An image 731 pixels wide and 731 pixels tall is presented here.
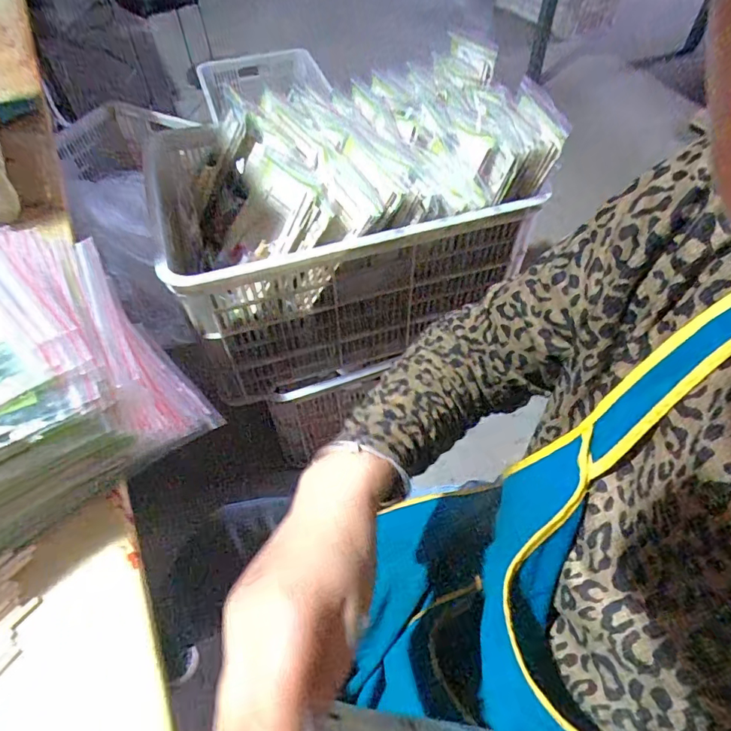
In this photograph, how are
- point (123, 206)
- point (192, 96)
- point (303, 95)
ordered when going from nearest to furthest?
point (303, 95) → point (123, 206) → point (192, 96)

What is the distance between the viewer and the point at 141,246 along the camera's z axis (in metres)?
1.23

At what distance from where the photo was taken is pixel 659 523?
0.747 ft

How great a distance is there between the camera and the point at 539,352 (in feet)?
1.09

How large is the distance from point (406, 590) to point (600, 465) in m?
0.29

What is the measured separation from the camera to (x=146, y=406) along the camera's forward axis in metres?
0.34

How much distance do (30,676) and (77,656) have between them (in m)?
0.03

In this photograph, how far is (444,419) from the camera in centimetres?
36.9

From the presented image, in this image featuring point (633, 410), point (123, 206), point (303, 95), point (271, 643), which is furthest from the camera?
point (123, 206)

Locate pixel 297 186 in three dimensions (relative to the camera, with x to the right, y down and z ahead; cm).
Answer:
(-10.0, -26.5, 70.5)

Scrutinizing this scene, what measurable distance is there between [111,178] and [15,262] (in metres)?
1.05

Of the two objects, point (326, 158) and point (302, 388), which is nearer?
point (326, 158)

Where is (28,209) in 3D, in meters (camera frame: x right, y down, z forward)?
(-0.407, -0.189, 0.578)

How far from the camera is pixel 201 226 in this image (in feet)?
2.44

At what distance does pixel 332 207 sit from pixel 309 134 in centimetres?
14.7

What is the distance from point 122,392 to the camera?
31.0 centimetres

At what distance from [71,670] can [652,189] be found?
1.487 ft

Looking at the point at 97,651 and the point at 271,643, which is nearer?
the point at 271,643

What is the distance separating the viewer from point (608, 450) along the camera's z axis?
0.26 m

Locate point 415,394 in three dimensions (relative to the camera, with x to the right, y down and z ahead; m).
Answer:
(0.038, 0.022, 0.359)

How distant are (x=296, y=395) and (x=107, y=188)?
30.66 inches

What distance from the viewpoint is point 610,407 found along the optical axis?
26.2 cm

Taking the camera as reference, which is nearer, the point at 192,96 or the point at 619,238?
the point at 619,238
